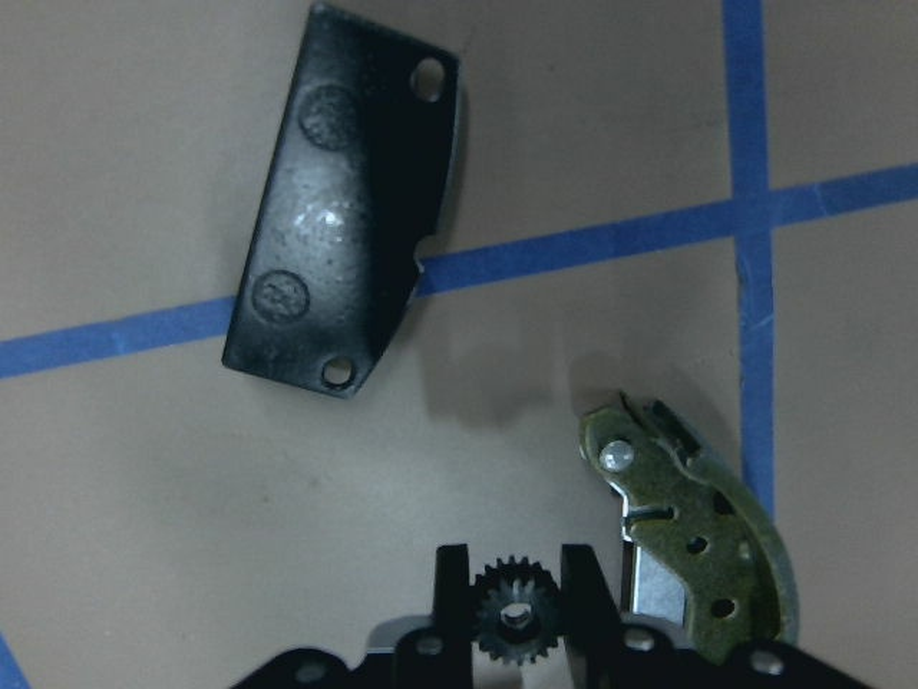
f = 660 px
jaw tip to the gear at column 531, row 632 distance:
0.014 m.
